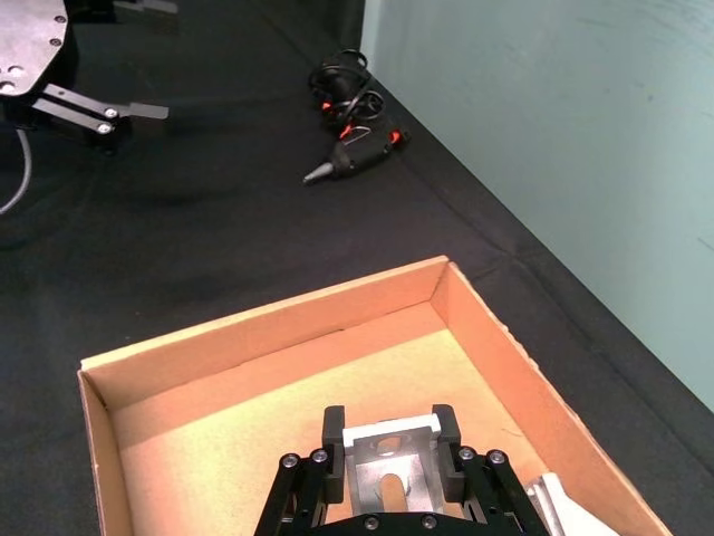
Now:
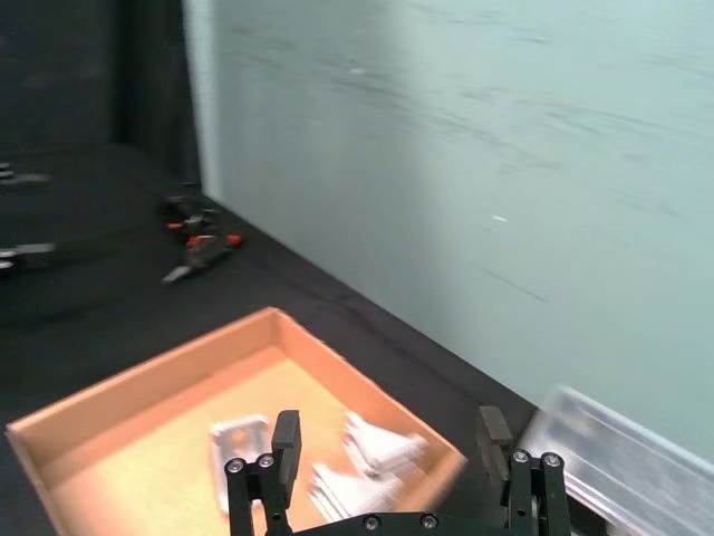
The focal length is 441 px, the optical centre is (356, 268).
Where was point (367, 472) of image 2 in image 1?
out of view
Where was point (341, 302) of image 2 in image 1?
[527, 259]
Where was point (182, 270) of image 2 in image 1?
[325, 168]
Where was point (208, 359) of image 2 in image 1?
[344, 310]
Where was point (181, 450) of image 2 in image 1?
[290, 437]
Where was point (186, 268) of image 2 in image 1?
[331, 166]
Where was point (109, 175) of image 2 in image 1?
[258, 27]
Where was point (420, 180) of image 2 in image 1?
[658, 100]
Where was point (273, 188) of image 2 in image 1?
[438, 77]
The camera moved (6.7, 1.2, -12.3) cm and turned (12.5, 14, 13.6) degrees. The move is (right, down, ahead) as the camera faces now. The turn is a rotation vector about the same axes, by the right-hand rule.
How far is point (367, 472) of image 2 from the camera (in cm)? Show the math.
Match in image 1: out of view, so can't triangulate
Depth by eye ≈ 29.9 cm
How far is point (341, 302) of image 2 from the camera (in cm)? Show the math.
Match in image 1: (527, 259)
Lens distortion: small
Without the rotation = (527, 259) rotated by (-12.5, -14, -13.6) degrees = (418, 328)
Shift in x = 418 − 341 = 77 px
Pixels from centre = 418 − 356 = 62 px
Depth = (focal length × move right − pixels from centre × move ahead) / shift = (441 × 6.7 − 62 × (-12.3)) / 77 = (2954.7 − (-762.6)) / 77 = 3717.3 / 77 = 48.3 cm
